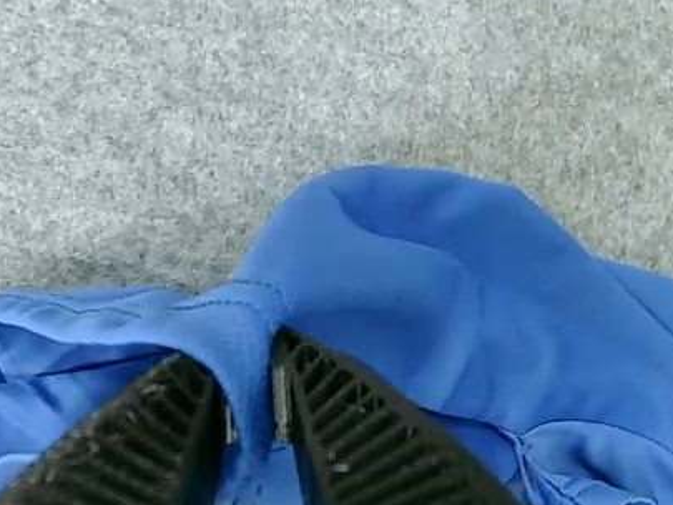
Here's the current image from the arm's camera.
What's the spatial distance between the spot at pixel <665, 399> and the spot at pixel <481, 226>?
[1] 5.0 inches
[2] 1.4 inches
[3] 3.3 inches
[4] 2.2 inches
[3]
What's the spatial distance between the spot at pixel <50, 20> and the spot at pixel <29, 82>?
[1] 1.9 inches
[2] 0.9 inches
[2]
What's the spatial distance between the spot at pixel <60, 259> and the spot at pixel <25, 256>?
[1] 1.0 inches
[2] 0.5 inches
[2]
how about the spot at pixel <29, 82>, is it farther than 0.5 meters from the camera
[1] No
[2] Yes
[1]
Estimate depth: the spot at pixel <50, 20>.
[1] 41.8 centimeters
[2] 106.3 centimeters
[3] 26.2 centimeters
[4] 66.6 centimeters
[3]
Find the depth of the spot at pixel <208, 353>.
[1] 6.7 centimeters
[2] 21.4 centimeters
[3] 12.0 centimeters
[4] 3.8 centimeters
[3]
